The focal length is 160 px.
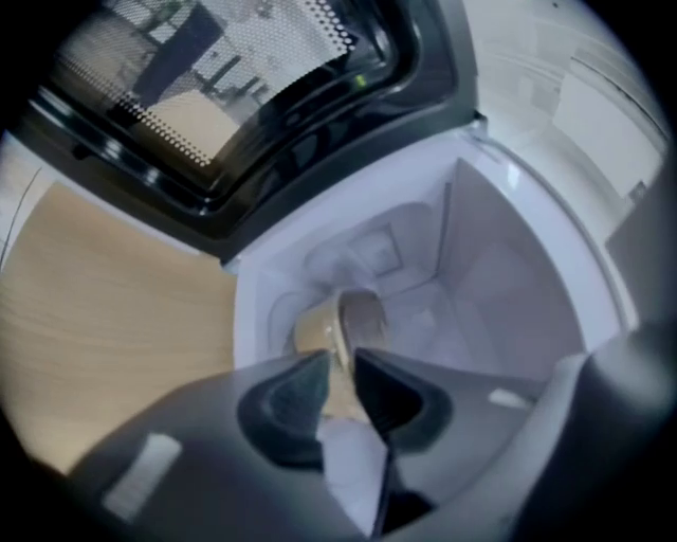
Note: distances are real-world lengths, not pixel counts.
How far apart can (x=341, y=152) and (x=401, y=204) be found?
2.04 inches

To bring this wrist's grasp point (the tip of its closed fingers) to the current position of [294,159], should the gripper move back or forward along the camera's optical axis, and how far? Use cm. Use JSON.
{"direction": "back", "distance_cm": 3.2}

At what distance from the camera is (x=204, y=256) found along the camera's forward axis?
0.127 m

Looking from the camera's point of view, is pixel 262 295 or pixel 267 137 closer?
pixel 267 137

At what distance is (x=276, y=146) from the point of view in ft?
0.239

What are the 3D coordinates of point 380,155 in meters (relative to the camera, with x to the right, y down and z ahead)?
(0.024, -0.069, 0.082)

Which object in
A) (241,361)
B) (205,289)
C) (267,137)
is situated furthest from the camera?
(205,289)

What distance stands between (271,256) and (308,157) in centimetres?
8.0

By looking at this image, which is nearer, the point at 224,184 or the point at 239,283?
the point at 224,184

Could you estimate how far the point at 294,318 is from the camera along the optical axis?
142 millimetres

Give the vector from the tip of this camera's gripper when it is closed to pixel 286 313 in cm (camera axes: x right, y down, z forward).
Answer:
(-5.6, -1.4, 2.6)

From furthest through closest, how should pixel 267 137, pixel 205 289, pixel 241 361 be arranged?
pixel 205 289, pixel 241 361, pixel 267 137

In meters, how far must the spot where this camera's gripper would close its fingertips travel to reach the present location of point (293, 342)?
0.050

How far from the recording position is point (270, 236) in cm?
11.7

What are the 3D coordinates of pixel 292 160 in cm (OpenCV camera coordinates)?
(-2.7, -6.2, 7.8)

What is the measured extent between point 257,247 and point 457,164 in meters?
0.156

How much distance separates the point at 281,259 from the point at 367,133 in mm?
108

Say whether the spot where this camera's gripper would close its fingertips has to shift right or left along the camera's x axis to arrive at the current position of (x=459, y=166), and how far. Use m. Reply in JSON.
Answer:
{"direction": "right", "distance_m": 0.066}

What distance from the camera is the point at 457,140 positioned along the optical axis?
0.069m

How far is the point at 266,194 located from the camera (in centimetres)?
9.1

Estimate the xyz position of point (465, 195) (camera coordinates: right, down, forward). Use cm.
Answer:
(8.3, -5.0, 8.4)

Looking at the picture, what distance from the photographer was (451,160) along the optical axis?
0.246 feet

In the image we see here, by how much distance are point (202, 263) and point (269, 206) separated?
0.094 metres

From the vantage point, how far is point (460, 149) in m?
0.071

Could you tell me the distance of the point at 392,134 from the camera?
7.1 cm

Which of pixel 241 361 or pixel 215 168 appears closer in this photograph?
pixel 215 168

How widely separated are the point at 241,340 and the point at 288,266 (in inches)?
2.84
